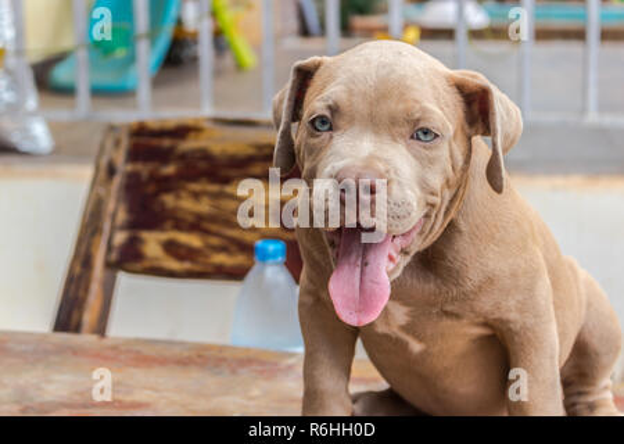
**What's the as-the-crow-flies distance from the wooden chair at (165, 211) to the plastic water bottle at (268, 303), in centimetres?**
20.7 centimetres or so.

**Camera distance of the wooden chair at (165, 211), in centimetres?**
It's about 232.3 centimetres away.

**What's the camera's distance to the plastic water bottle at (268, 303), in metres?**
Its depth is about 2.271 metres.

